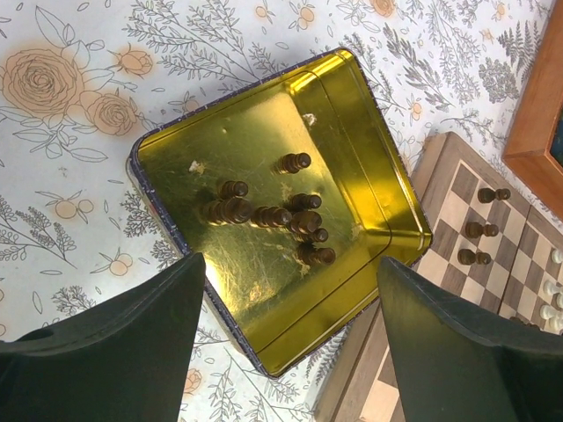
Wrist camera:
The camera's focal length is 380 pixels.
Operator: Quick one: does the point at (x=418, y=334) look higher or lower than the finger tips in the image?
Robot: lower
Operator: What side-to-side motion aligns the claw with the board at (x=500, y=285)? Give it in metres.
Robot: 0.210 metres right
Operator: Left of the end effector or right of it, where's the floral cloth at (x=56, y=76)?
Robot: left
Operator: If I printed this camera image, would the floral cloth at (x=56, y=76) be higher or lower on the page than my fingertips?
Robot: higher
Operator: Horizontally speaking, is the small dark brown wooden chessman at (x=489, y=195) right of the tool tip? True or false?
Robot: true
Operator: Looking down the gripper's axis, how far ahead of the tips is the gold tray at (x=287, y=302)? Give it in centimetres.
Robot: around 5.4 centimetres
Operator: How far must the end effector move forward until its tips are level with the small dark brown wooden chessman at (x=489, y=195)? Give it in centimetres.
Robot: around 16.9 centimetres
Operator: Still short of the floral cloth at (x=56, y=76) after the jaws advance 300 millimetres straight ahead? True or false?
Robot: false
